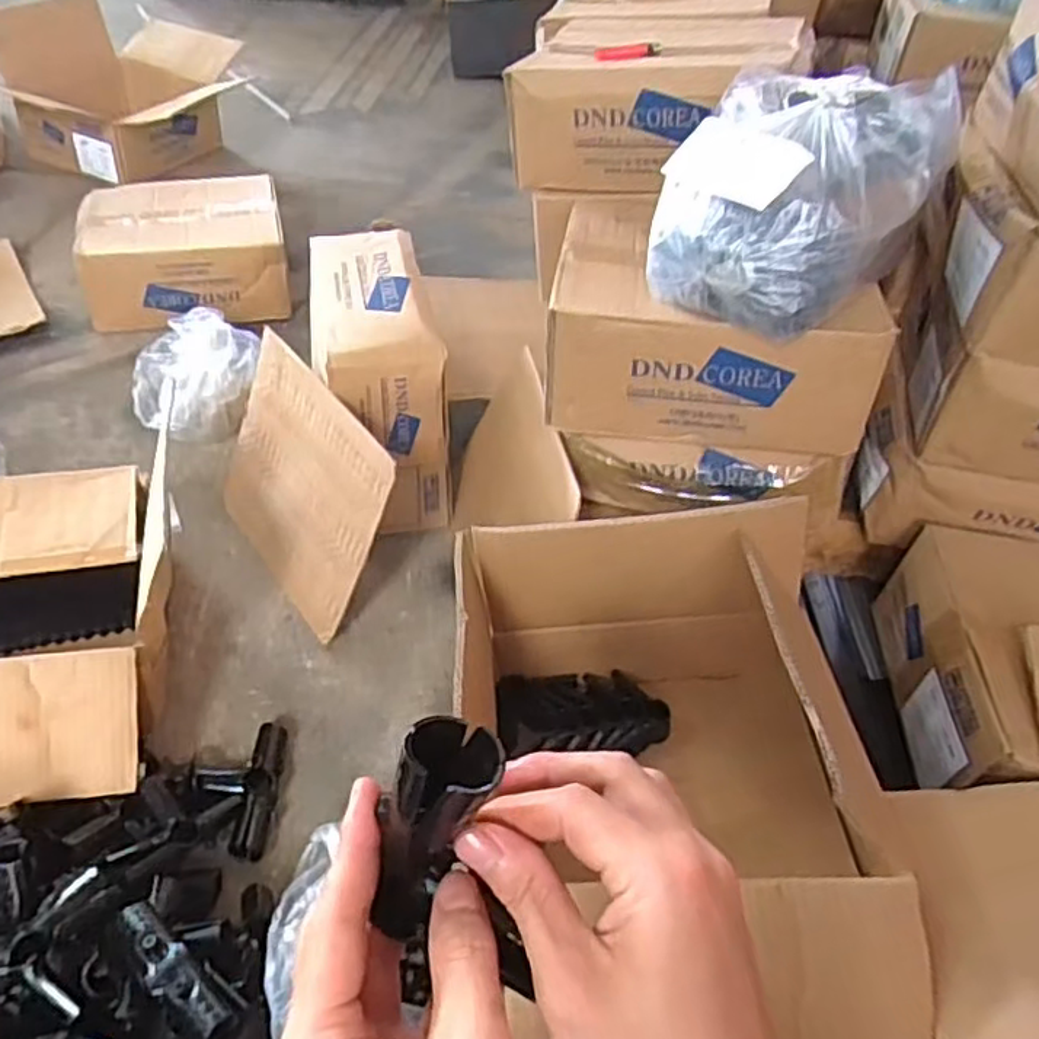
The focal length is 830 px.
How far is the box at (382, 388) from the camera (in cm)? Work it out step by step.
Edges: (373, 229), (384, 533)
Actual size ≈ 40.2 cm
Apparent size = √((384 − 373)² + (533 − 229)²) = 304 px
Depth = focal length × actual size / apparent size = 830 × 40.2 / 304 = 109.8 cm
